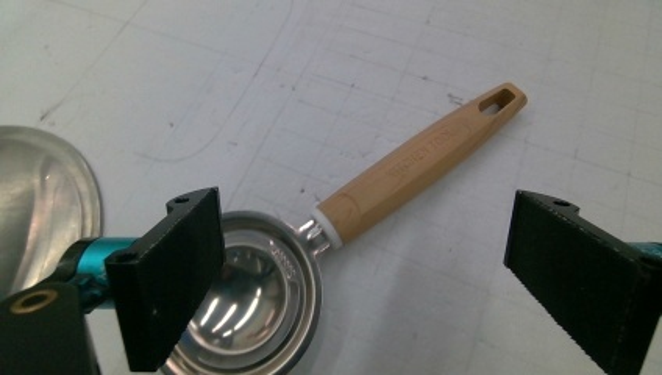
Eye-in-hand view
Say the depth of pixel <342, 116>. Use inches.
7.2 in

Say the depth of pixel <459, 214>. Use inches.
6.3 in

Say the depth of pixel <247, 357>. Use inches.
5.2 in

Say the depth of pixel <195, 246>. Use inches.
3.3 in

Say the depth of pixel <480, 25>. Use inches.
7.9 in

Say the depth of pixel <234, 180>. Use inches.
6.8 in

